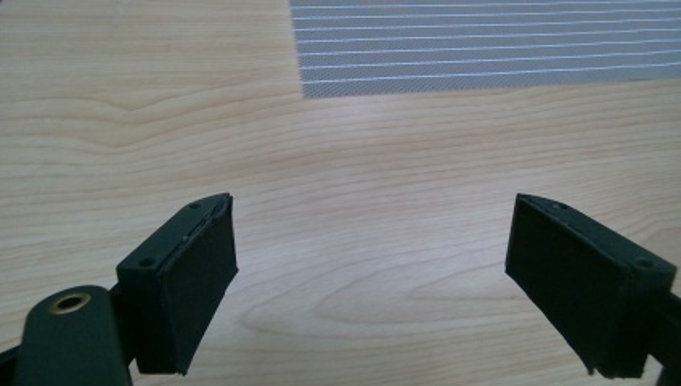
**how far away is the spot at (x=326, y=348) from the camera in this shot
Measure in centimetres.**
Depth: 13.1 centimetres.

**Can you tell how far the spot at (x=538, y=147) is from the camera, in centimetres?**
19.1 centimetres from the camera.

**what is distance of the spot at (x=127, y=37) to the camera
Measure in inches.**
About 8.4 inches from the camera.

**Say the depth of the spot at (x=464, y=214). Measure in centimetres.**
The spot at (x=464, y=214) sits about 16.5 centimetres away.

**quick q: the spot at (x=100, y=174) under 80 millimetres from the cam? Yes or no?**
No.

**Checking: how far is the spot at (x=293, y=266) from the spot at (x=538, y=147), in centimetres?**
Estimated: 14.7 centimetres.

